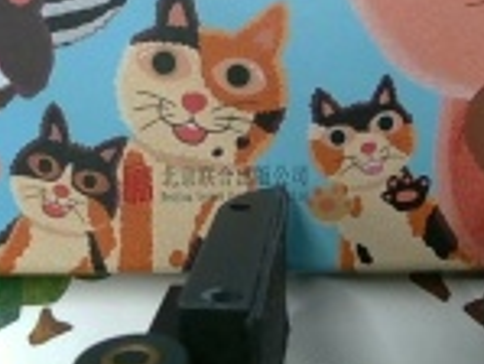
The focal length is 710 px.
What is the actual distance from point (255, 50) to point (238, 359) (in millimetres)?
43

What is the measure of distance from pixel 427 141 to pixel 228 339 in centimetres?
4.1

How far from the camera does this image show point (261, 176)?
0.314 feet

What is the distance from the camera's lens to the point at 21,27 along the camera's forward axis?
0.097 meters

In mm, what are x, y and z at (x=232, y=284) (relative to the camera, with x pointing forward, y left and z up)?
(71, 1, -10)

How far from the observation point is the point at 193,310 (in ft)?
0.218

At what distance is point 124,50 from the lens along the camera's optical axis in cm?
9.6

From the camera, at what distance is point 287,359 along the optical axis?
0.106m

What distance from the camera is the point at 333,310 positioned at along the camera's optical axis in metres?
0.104

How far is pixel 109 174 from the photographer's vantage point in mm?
98

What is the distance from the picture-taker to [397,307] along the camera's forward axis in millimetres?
105

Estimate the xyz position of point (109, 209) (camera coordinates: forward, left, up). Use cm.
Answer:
(9.8, 1.8, -0.4)

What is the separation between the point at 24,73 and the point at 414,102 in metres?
0.052

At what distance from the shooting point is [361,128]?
93 mm

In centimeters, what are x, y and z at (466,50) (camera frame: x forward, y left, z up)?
(9.0, -2.9, 1.7)

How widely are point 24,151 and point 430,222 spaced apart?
0.182 ft

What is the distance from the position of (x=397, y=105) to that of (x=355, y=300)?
3.1cm
